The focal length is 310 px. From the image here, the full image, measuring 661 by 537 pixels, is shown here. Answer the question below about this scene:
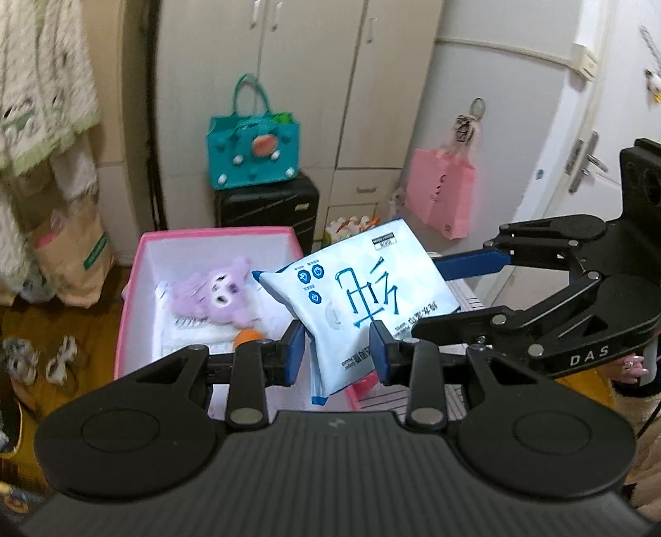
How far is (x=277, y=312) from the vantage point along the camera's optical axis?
0.434 m

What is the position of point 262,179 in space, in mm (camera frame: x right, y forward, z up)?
(-238, 991, 250)

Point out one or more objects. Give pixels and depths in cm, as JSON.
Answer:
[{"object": "wipes pack", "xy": [360, 298], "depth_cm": 17.6}, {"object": "pink box", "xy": [136, 285], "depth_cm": 30.6}, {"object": "purple toy", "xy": [215, 289], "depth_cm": 37.5}]

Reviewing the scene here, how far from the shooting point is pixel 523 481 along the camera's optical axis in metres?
0.034

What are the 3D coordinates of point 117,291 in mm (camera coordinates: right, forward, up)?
(-995, 1164, -168)

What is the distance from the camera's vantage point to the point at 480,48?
851mm

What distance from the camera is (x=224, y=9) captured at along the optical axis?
2.332 feet

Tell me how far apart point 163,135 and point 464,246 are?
1.157 metres

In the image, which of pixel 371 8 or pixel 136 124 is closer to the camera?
pixel 371 8

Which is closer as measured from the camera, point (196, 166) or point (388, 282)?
point (388, 282)

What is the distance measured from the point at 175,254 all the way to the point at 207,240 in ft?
0.169

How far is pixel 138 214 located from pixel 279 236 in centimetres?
109.9

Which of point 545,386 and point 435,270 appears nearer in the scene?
point 545,386

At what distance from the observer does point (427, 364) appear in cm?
8.9

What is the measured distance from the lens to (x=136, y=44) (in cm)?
80.2

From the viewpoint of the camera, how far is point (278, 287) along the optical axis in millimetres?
158

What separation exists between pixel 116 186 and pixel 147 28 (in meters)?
0.689

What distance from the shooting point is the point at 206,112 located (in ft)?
3.030
